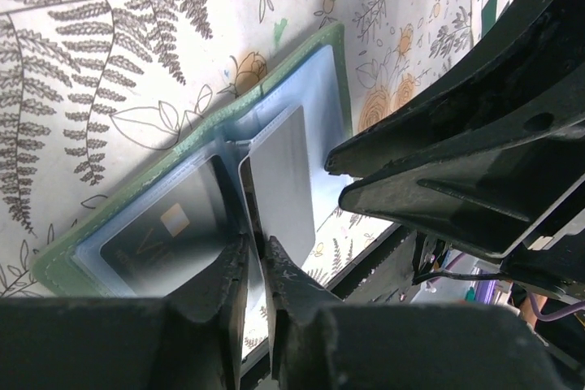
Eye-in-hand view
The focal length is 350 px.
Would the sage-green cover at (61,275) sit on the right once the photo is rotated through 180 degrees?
Yes.
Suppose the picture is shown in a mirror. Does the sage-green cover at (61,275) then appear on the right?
Yes.
